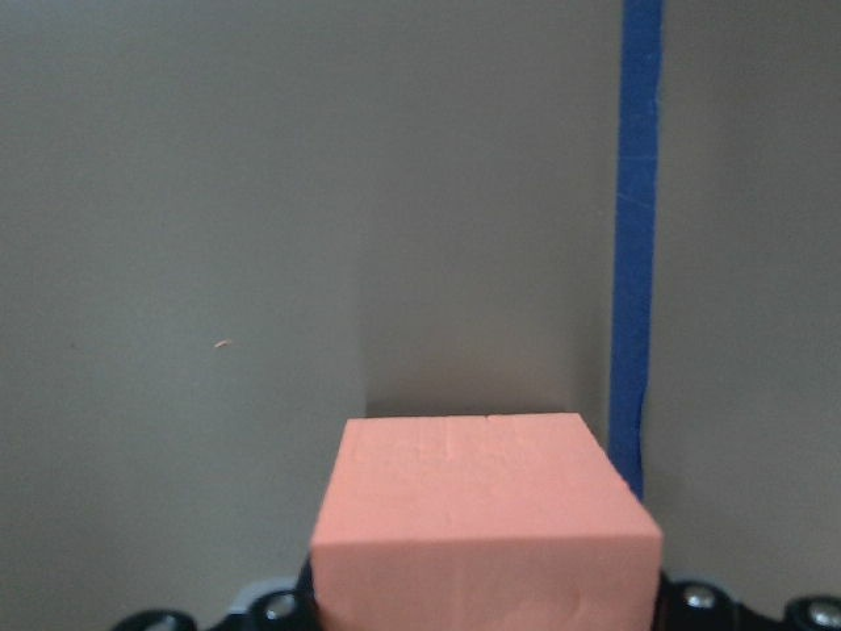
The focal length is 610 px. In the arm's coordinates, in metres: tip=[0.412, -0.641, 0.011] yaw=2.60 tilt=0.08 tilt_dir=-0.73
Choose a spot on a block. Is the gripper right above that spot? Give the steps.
Block: pixel (463, 522)
Going straight down, the gripper lands at: (469, 518)
Error right in the image ≈ 0.000 m
Error up in the image ≈ 0.026 m
Image right, in the arm's axes = (cos(yaw), sin(yaw)) = (cos(2.60), sin(2.60)) = (-0.857, 0.516)
Image up, in the arm's axes = (-sin(yaw), cos(yaw)) = (-0.516, -0.857)
Move = error right · image right + error up · image up = 0.000 · (-0.857, 0.516) + 0.026 · (-0.516, -0.857) = (-0.013, -0.022) m
New position = tip + move = (0.412, -0.641) + (-0.013, -0.022) = (0.399, -0.663) m
Distance to move = √((-0.013)² + (-0.022)²) = 0.026 m
Lined up (within 0.02 m)? 0.026 ≥ 0.02, so no
